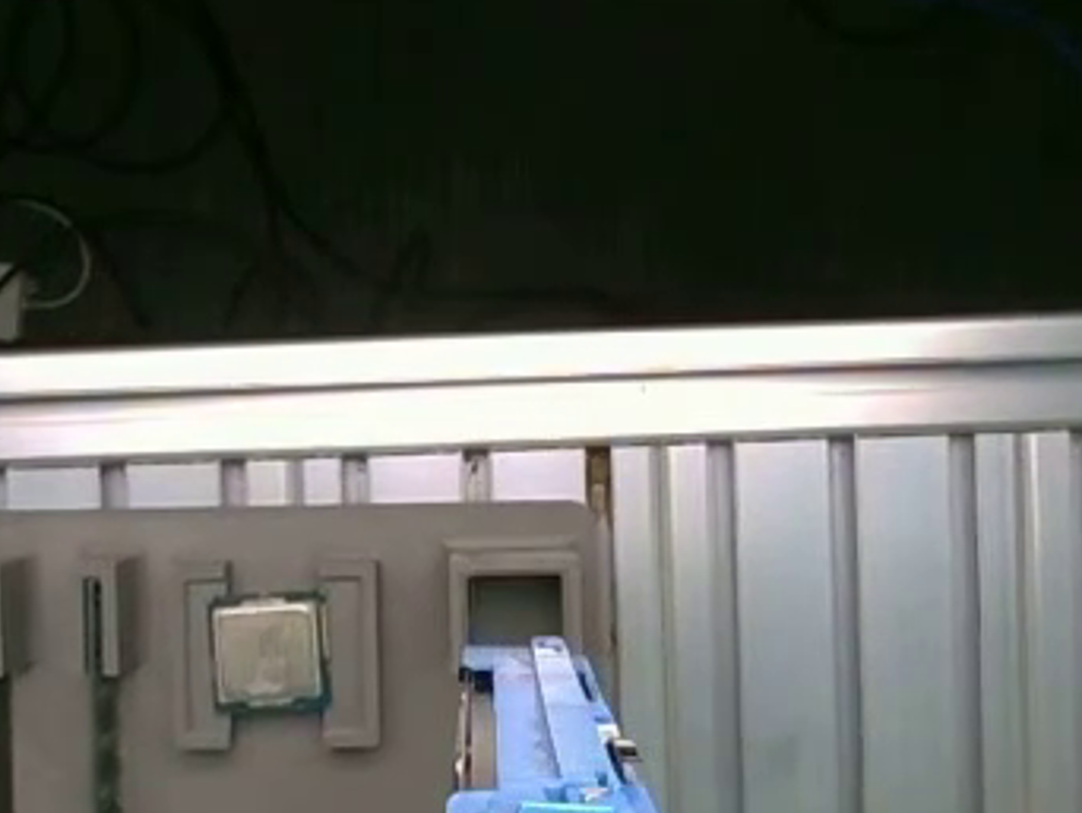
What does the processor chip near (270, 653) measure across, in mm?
Approximately 35 mm
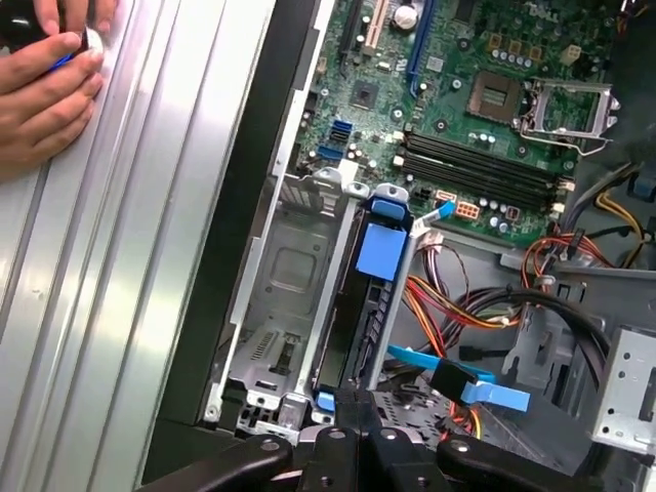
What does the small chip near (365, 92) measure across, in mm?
Approximately 21 mm
